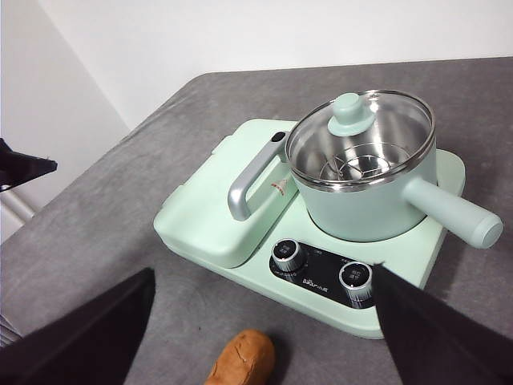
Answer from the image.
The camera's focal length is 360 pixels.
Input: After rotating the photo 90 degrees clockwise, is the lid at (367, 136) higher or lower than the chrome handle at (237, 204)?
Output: lower
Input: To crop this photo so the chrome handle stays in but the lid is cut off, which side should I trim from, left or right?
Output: right
